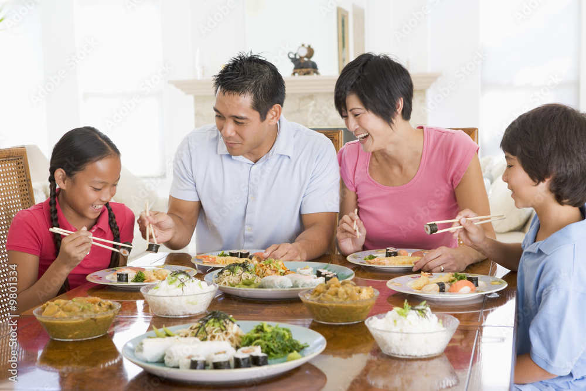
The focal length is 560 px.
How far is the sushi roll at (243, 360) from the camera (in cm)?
80.1
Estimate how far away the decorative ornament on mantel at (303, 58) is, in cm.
547.7
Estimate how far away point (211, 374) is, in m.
0.804
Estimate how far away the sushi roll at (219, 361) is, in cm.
80.4
